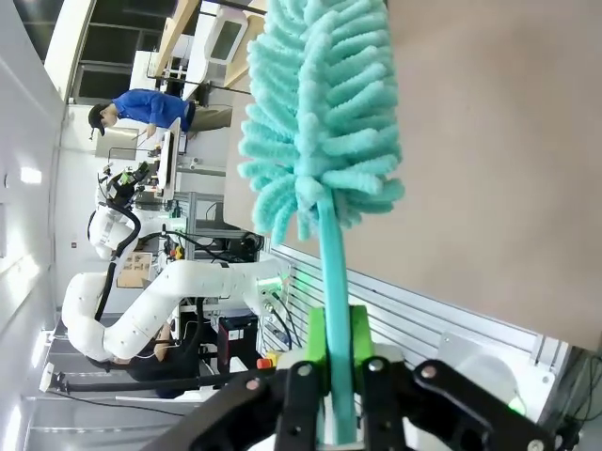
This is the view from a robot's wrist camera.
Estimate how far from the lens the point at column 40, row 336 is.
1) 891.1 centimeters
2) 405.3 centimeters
2
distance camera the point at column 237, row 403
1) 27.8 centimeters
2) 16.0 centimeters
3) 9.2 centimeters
3
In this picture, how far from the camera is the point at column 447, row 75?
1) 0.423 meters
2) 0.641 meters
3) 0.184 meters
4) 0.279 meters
1
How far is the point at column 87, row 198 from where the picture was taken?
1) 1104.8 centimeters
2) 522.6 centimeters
2
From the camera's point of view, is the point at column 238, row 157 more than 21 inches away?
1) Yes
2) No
1
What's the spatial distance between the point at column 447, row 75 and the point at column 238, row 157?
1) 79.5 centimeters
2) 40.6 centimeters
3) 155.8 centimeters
1
